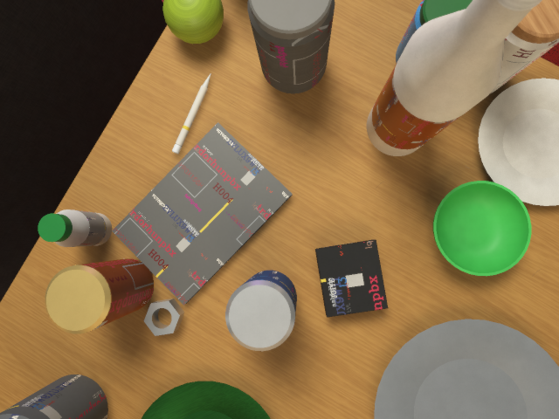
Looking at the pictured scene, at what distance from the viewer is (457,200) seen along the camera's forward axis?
0.483 m

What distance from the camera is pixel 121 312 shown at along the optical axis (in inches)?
16.84

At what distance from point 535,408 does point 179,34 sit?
60.3cm

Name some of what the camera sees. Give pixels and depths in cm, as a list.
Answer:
- bowl (482,228): 48.5 cm
- pen (191,116): 51.0 cm
- can (262,311): 37.7 cm
- box (351,278): 46.7 cm

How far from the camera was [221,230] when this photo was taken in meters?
0.495

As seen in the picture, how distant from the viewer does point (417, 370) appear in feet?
1.552

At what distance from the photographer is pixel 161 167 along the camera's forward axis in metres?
0.517

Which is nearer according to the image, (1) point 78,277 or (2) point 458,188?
(1) point 78,277

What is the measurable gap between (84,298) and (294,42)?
31.5cm

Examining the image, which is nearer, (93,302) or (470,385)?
(93,302)

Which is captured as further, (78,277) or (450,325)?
(450,325)

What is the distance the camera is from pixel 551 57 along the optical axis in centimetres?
130.1

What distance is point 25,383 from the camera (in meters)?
0.508

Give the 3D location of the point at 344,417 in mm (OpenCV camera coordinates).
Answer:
(78, 249, 483)

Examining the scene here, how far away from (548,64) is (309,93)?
0.969 feet

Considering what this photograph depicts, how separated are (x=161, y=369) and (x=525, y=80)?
0.573m

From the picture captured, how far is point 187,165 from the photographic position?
50.3 centimetres

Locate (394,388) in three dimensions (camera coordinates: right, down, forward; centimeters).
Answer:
(13.4, 20.9, 47.0)
